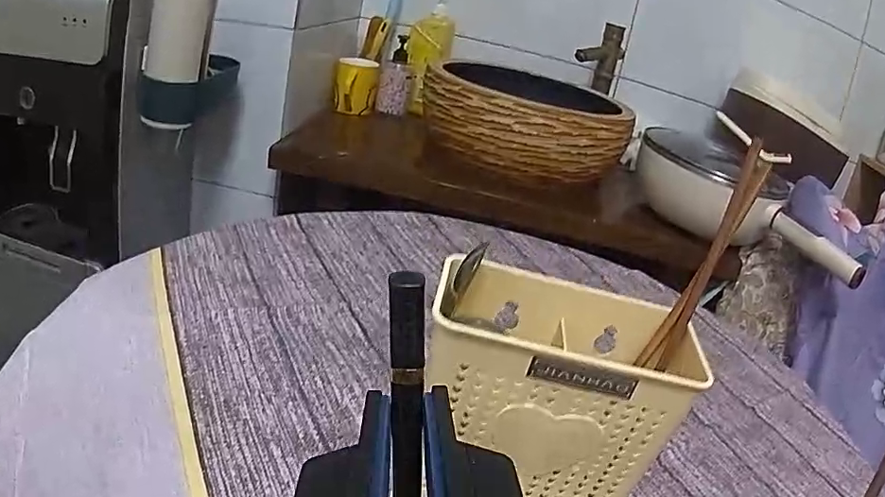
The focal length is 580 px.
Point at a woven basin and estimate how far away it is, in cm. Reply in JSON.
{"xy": [531, 119], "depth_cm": 84.1}
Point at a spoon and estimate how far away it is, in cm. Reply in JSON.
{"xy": [467, 273], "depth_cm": 30.9}
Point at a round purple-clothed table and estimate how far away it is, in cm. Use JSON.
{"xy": [270, 339], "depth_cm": 46.1}
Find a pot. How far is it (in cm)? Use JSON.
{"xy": [698, 180], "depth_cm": 81.1}
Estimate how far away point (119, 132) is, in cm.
72.9
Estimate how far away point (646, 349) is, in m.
0.310
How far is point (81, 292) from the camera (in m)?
0.454
